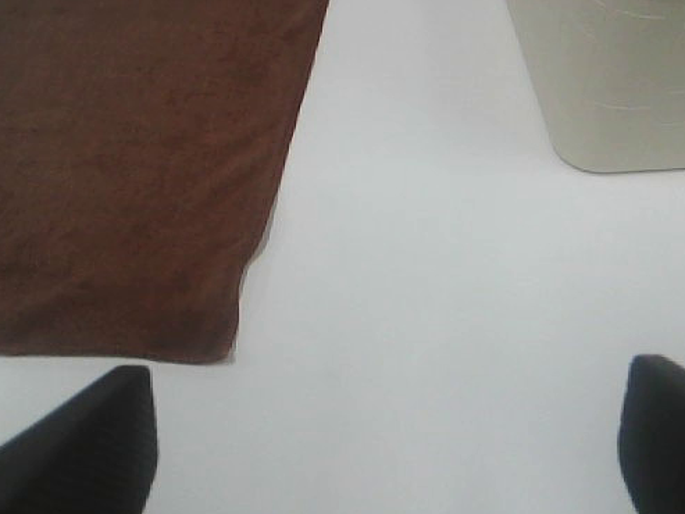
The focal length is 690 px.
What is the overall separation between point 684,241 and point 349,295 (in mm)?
206

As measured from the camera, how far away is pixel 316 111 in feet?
1.607

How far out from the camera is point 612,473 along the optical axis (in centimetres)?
33.7

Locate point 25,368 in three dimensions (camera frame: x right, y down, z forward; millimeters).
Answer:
(-167, 59, 386)

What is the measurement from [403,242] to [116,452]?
12.86 inches

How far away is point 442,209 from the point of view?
436mm

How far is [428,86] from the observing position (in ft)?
1.646

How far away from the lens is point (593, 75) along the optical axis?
1.253 ft

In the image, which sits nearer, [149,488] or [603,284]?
[149,488]

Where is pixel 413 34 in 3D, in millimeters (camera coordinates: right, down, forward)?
(55, -175, 537)

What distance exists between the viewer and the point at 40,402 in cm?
37.4

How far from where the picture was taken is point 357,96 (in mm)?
498

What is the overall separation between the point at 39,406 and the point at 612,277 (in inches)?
12.61

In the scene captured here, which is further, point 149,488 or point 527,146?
point 527,146

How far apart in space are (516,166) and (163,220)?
228 millimetres

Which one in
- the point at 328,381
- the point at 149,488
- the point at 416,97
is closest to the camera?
the point at 149,488

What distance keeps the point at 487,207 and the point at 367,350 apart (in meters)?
0.125

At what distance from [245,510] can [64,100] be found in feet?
0.999

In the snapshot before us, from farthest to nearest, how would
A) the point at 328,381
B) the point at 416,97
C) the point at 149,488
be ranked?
the point at 416,97 > the point at 328,381 > the point at 149,488

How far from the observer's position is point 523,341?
38.1 centimetres

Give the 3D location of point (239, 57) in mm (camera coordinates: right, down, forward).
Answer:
(-75, -146, 508)

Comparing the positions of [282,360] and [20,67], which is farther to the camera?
[20,67]

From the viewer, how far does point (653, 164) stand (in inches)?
17.18
